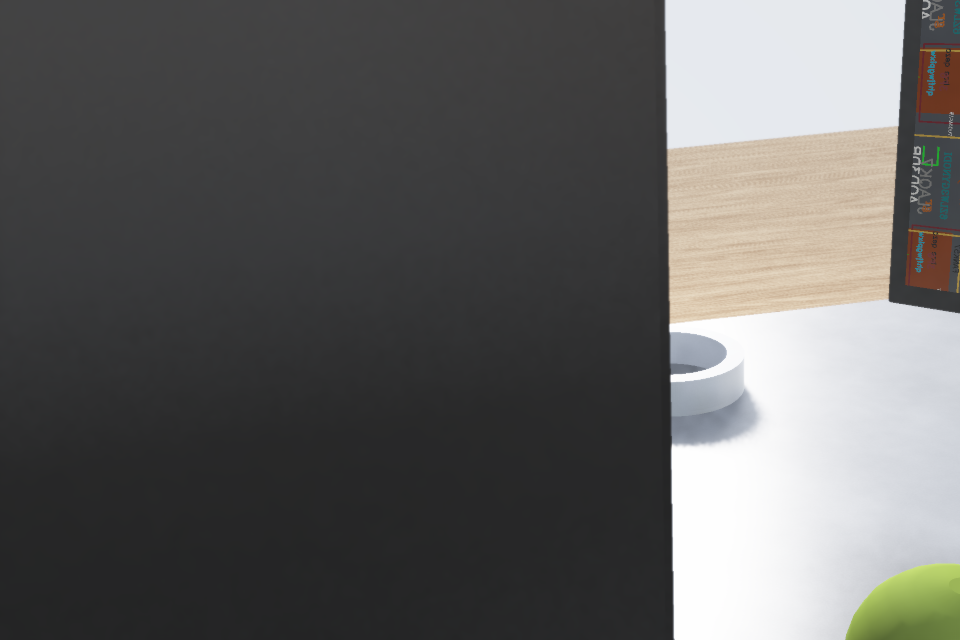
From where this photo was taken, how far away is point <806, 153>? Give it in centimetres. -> About 500.0 cm from the camera.
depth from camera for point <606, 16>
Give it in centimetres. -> Somewhere near 21.2 cm.
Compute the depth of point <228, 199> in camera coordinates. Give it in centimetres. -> The depth is 21.2 cm.
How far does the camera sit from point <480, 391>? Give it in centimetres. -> Roughly 23.4 cm.
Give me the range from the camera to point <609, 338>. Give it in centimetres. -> 23.5 cm, roughly.
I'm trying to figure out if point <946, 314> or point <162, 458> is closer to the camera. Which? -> Point <162, 458> is nearer.
